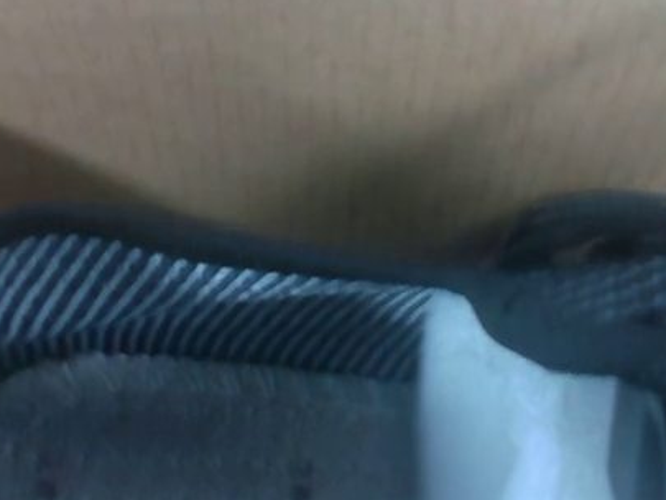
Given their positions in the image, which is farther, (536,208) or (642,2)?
(536,208)

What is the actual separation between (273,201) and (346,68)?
42 mm

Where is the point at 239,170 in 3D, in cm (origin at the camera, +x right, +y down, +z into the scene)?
(-1.8, -1.5, 19.1)

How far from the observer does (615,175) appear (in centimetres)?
18.2

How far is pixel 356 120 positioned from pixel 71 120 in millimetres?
53

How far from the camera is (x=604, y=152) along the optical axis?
177mm

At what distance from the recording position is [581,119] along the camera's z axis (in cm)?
17.1

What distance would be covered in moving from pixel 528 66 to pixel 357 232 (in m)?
0.06

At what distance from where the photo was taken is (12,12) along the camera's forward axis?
0.16 metres

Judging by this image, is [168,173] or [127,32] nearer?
[127,32]

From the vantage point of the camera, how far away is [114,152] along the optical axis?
0.623ft

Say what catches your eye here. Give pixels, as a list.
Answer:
- white paper [523,449]

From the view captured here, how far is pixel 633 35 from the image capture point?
0.510 ft

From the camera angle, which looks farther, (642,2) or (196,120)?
(196,120)

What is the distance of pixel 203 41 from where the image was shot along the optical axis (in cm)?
16.3

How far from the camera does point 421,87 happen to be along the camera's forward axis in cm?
16.8

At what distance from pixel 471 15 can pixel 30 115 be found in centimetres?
8.4

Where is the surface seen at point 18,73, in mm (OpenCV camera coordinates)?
(-55, -31, 173)
